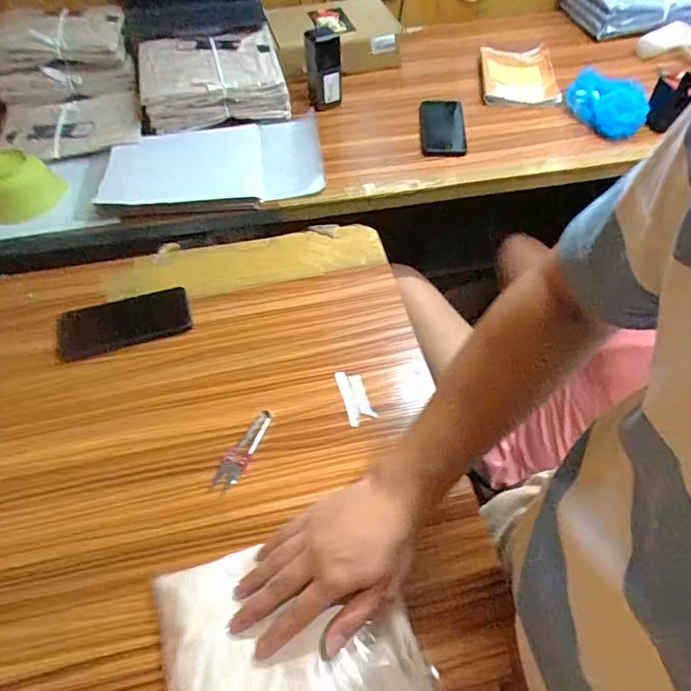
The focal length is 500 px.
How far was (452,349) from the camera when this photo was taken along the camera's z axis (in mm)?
1013

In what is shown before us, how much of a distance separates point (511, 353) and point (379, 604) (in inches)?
9.15

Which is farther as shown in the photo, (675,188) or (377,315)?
(377,315)

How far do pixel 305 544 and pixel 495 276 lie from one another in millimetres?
845

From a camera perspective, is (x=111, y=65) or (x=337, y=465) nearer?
(x=337, y=465)

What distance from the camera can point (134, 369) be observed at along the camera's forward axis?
2.054ft

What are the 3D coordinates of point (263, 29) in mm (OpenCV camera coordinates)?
(-157, -602, 969)

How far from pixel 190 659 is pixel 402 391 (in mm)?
339

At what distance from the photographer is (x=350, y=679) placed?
404mm

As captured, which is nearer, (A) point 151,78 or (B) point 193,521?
(B) point 193,521

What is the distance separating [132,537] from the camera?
504 mm

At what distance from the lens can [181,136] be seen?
88.5 centimetres

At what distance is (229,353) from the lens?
639 mm

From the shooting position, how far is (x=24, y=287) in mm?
699

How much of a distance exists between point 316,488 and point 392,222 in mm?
542

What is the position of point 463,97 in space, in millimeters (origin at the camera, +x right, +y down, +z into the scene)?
(237, -500, 1020)

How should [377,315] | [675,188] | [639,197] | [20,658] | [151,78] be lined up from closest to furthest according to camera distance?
[675,188] → [639,197] → [20,658] → [377,315] → [151,78]

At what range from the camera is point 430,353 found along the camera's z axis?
1.012 metres

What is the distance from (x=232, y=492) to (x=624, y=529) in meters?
0.371

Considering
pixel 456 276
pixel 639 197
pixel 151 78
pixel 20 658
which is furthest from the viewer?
pixel 456 276

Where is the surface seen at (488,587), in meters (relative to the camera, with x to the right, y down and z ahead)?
(0.135, 0.228, 0.472)

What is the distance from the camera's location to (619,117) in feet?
2.935

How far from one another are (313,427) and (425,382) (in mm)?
145
